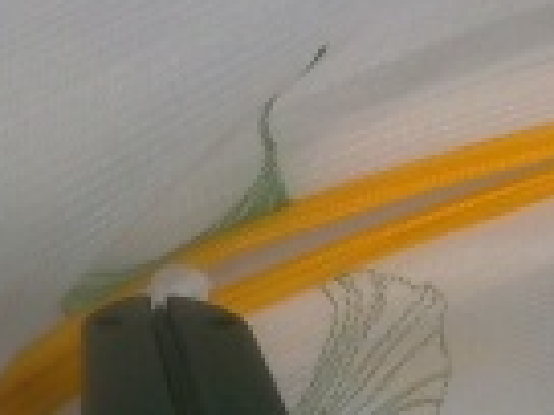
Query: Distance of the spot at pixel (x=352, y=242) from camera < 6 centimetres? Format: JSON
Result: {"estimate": false}
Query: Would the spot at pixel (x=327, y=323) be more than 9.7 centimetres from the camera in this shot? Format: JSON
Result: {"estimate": true}
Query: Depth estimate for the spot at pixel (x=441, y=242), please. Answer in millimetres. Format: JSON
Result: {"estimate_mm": 161}
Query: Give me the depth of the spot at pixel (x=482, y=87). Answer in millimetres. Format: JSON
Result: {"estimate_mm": 172}
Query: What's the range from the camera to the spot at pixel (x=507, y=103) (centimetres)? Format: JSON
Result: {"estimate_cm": 17.5}
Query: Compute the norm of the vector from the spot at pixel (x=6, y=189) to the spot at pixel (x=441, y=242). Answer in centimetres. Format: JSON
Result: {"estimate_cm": 8.1}
